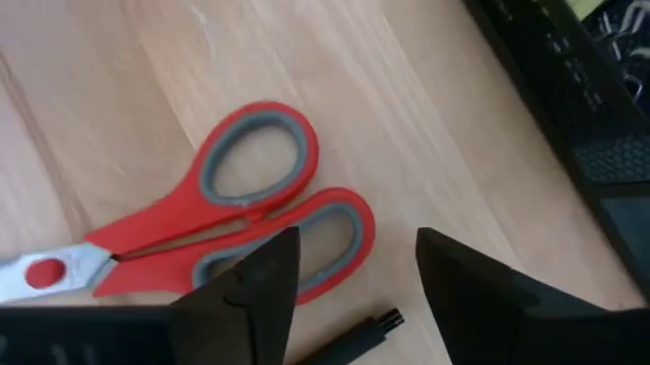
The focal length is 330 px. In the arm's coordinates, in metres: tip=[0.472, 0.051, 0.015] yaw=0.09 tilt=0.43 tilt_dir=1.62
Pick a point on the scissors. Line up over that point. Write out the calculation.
Scissors: pixel (181, 215)
Spot straight below the gripper: (354, 236)
Gap right in the image ≈ -0.063 m
Gap up in the image ≈ 0.008 m
Image right, in the arm's axes = (cos(yaw), sin(yaw)) = (cos(0.09), sin(0.09)) = (0.996, 0.090)
Image up, in the arm's axes = (-sin(yaw), cos(yaw)) = (-0.090, 0.996)
Move = gap right × image right + gap up × image up = -0.063 × (0.996, 0.090) + 0.008 × (-0.090, 0.996) = (-0.063, 0.002) m
Goal = tip + move = (0.472, 0.051) + (-0.063, 0.002) = (0.409, 0.053) m
Length of the move = √((-0.063)² + 0.002²) = 0.063 m
Lined up already (within 0.02 m)? 0.063 ≥ 0.02, so no
